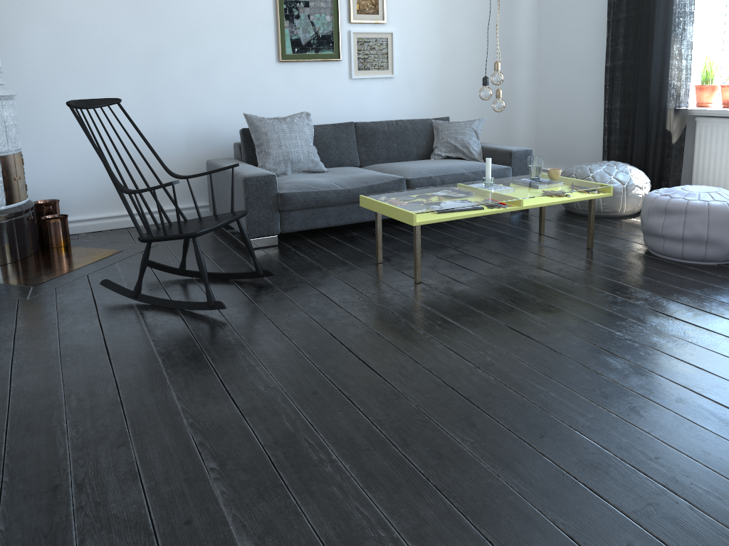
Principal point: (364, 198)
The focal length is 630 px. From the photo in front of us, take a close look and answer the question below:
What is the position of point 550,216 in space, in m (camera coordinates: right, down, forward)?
(1.41, 0.14, 4.75)

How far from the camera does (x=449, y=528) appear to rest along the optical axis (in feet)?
4.97

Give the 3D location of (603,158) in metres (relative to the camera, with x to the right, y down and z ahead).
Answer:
(2.11, -0.35, 5.55)

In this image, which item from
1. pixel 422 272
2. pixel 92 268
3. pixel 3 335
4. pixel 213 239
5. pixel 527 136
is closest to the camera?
pixel 3 335

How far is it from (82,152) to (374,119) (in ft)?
7.90

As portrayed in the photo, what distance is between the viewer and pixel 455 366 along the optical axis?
2.36m

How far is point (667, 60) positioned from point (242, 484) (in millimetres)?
4570

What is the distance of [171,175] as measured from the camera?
11.1ft

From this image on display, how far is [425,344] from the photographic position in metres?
2.55

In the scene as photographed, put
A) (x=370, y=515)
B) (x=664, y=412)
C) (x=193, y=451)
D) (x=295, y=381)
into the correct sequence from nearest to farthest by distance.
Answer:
(x=370, y=515) < (x=193, y=451) < (x=664, y=412) < (x=295, y=381)

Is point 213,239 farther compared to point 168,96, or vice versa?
point 168,96

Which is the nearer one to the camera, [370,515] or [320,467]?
[370,515]

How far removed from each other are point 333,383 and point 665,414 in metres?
1.10

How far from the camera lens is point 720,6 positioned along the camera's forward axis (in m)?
5.07

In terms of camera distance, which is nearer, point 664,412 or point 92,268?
point 664,412

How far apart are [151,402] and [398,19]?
4.22 meters

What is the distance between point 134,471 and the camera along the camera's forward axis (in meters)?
1.77

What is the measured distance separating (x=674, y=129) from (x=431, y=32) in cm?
222

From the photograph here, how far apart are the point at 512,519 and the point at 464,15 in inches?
198

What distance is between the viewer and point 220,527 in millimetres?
1539

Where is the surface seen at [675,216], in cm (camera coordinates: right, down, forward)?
(175, 10, 353)

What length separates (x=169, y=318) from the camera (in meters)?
2.92

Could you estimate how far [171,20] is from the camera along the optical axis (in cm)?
468
